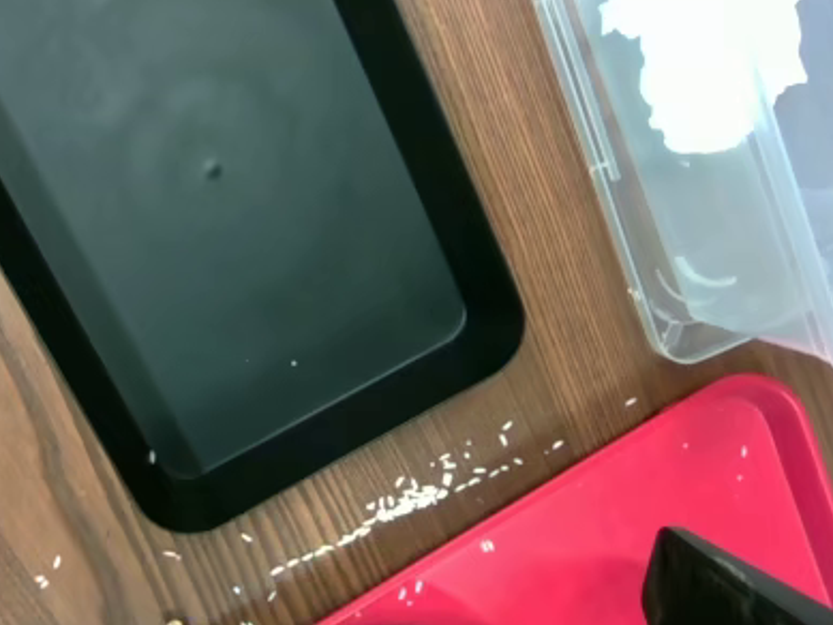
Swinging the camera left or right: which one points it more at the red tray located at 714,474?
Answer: right
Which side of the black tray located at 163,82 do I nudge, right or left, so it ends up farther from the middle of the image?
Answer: right
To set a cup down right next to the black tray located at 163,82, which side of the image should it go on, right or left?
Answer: left
